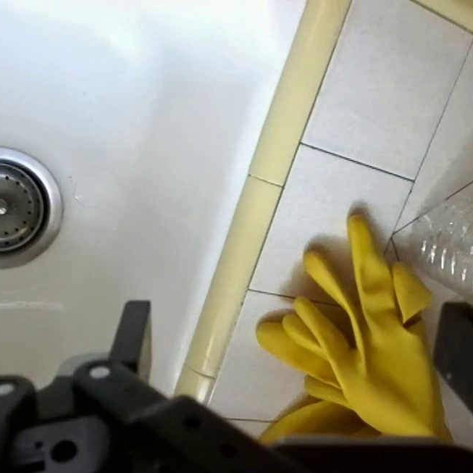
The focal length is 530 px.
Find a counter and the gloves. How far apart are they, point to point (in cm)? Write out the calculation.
Counter: at (369, 80), depth ~ 36.1 cm
Gloves: at (387, 363), depth ~ 38.2 cm
Offset across the image ~ 19.7 cm
Depth offset = 38.2 - 36.1 = 2.1 cm
Total distance = sqrt(offset across the image**2 + depth offset**2) = sqrt(19.7**2 + 2.1**2) = 19.8 cm
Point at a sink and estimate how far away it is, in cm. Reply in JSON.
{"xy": [130, 174], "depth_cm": 49.2}
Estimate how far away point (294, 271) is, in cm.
39.8
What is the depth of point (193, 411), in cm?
9.4
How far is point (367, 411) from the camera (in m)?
0.374
